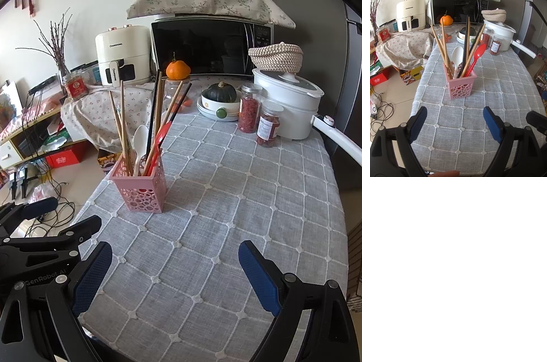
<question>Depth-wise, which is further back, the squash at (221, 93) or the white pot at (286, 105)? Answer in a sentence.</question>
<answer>I think the squash.</answer>
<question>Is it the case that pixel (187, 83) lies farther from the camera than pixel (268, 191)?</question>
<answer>Yes.</answer>
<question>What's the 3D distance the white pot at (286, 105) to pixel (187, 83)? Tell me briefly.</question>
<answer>33.3 cm</answer>
